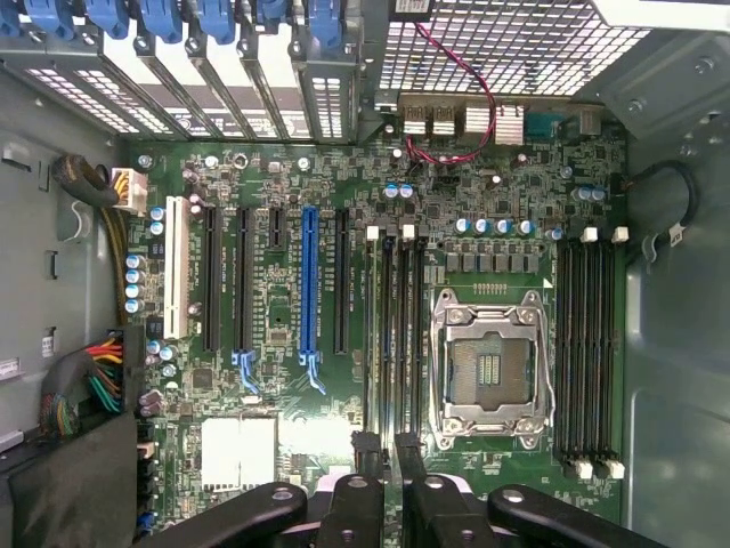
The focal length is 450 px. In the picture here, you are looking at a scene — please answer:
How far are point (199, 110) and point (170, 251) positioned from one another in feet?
0.28

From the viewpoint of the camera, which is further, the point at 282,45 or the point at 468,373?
the point at 468,373

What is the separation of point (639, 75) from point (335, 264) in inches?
7.42

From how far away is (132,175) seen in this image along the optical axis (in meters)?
0.26

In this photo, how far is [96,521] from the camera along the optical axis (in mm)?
218

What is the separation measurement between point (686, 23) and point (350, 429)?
0.26m

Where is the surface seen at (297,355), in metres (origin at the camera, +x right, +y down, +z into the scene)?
(-0.043, 0.049, 0.286)

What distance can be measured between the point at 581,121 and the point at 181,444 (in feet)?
1.04

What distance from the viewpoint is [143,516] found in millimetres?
277

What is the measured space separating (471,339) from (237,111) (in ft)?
0.63

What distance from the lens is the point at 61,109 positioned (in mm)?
226

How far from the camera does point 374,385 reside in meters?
0.29

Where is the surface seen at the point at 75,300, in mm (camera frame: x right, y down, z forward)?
(-157, 12, 243)

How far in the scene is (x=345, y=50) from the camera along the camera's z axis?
0.18 meters

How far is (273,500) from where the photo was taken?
8.8 cm

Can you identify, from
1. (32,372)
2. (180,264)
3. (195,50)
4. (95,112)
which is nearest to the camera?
(195,50)

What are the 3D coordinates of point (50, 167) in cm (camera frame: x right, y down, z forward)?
(-15.6, -5.6, 22.1)

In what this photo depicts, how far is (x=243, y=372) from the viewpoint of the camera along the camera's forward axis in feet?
0.89

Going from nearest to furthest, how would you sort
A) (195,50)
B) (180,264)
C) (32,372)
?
(195,50), (32,372), (180,264)

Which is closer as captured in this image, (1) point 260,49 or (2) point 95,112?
(1) point 260,49

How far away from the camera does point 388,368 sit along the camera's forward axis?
0.29 metres

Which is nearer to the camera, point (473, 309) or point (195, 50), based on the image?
point (195, 50)
